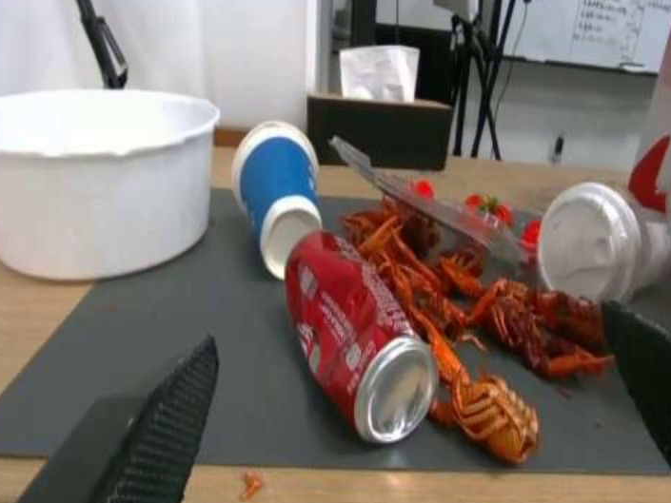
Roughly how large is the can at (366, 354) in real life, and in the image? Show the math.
Actual size ≈ 13.8 cm
Opposite edges: (294, 248), (416, 426)
Size in the image = √((416 − 294)² + (426 − 248)²) = 216 px
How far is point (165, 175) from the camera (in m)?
0.39
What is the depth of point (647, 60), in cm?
261.4
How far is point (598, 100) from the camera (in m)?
2.86
